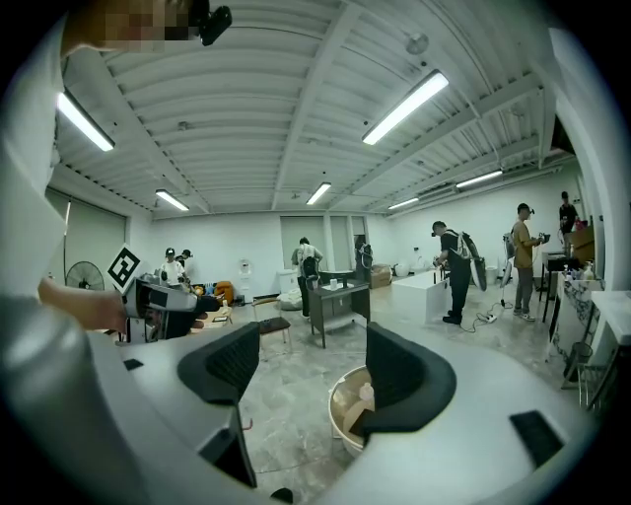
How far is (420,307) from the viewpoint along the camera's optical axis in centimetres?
197.2

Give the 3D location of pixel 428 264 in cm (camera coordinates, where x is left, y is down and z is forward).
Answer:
(-423.0, 50.6, 466.6)

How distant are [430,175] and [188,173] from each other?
5434 millimetres

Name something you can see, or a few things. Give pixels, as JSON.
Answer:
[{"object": "small container", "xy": [367, 393]}]

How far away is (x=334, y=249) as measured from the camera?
17.997ft

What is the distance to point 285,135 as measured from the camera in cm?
179.1

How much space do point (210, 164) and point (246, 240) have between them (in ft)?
8.697

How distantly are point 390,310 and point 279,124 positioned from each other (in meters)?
3.613

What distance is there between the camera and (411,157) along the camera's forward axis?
2.087 meters

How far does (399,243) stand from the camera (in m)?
5.714

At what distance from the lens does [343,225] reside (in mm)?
5736

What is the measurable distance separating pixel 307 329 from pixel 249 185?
3.305 m

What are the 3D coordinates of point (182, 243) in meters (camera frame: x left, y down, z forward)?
(3.952, -0.241, 3.673)

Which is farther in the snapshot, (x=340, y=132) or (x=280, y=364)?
(x=340, y=132)

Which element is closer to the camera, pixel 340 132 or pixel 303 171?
pixel 340 132

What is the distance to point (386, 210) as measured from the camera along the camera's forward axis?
18.180ft

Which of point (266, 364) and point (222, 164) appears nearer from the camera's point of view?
point (266, 364)

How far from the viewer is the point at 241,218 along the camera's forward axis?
441.0 centimetres
